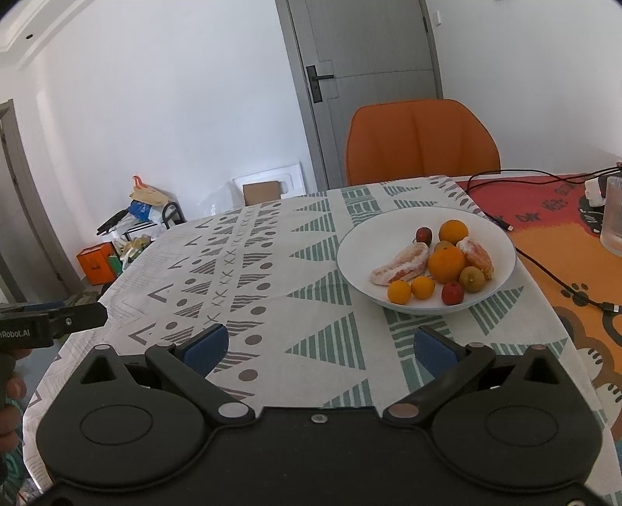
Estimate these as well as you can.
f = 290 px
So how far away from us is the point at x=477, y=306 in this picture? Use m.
0.27 meters.
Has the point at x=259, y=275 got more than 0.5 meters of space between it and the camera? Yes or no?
No.
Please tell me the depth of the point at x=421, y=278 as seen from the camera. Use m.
0.29 meters.
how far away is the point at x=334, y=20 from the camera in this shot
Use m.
1.28 meters.
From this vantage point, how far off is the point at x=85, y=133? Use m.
1.58 meters.
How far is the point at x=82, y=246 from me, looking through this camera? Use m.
2.10 meters.
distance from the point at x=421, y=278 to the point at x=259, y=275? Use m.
0.22 meters.
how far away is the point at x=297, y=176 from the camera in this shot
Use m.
1.79 meters.
